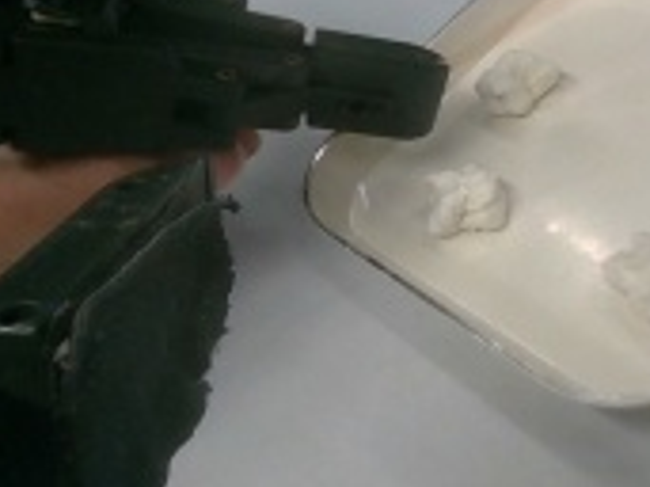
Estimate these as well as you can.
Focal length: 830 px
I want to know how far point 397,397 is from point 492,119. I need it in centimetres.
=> 10.2
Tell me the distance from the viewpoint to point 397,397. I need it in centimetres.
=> 22.9
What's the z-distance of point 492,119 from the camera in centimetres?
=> 27.4
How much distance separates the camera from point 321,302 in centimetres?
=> 26.4
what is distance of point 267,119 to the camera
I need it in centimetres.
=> 22.5
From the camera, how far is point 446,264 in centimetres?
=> 24.6
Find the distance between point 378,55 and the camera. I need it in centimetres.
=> 22.9
